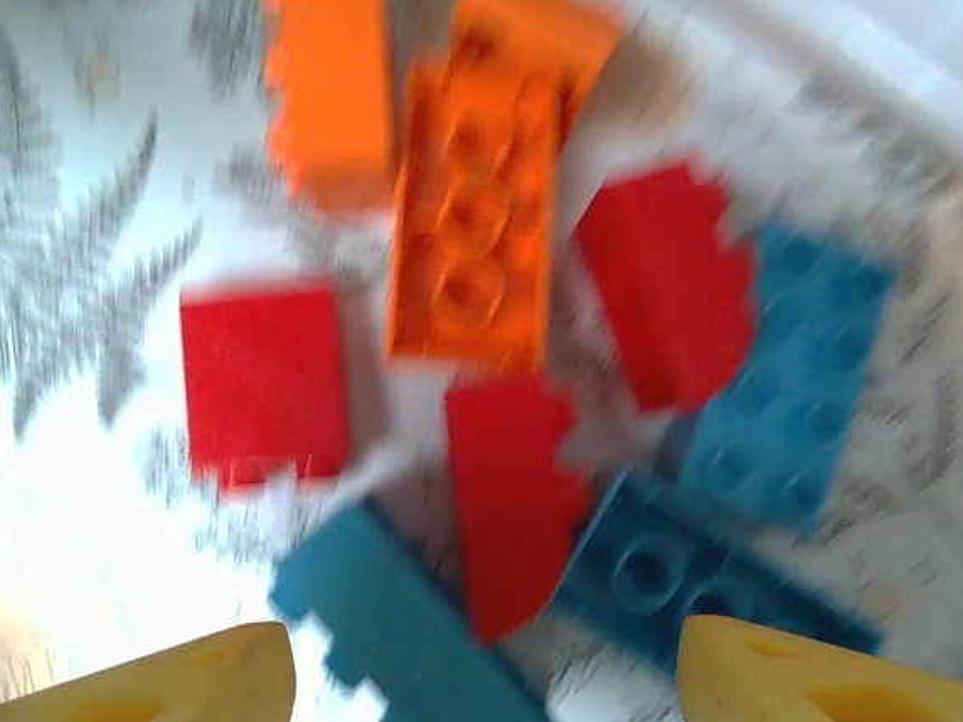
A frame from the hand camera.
For a student exercise: find the displacement, in the gripper frame, from the fingertips to the blue brick located at <416, 653>. I need it in cm.
-> Left 1.2 cm; down 1.8 cm; forward 1.7 cm
how far should the hand go to the side and up or down to be in front of the red brick located at <517, 493>
I need it in cm.
-> Right 0.6 cm; up 0.6 cm
Along the approach vector, what's the offset from the TCP to the red brick located at <517, 493>?
A. 1.9 cm
B. 5.4 cm
C. 3.2 cm
D. 1.1 cm
-> C
